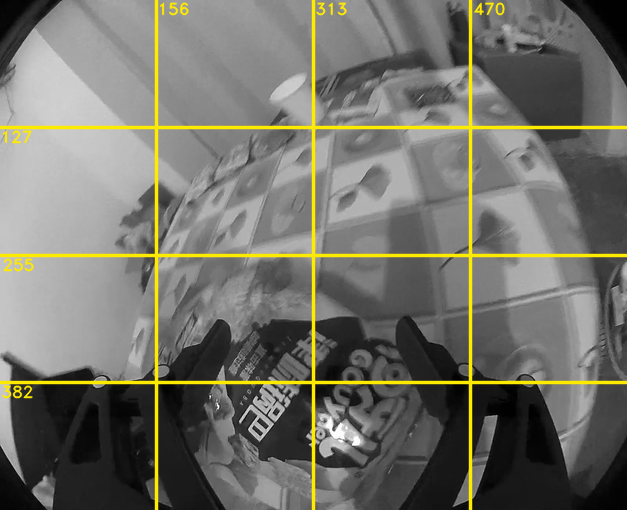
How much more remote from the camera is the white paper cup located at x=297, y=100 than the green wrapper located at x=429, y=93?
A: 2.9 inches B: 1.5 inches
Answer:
A: 2.9 inches
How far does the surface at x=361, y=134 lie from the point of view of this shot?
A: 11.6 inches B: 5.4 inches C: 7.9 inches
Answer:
A: 11.6 inches
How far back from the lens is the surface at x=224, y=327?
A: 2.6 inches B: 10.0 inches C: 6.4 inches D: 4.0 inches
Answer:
D: 4.0 inches
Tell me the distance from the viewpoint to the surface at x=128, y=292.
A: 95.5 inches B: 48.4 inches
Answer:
B: 48.4 inches
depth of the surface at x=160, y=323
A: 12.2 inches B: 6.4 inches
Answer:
A: 12.2 inches
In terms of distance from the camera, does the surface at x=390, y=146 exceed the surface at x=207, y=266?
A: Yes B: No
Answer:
B: No
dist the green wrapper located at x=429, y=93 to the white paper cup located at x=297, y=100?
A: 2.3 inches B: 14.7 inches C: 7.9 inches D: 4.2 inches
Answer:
C: 7.9 inches
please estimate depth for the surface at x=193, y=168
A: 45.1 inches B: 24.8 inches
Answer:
A: 45.1 inches
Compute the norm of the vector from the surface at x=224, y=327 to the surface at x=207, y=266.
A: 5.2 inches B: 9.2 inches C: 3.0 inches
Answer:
B: 9.2 inches
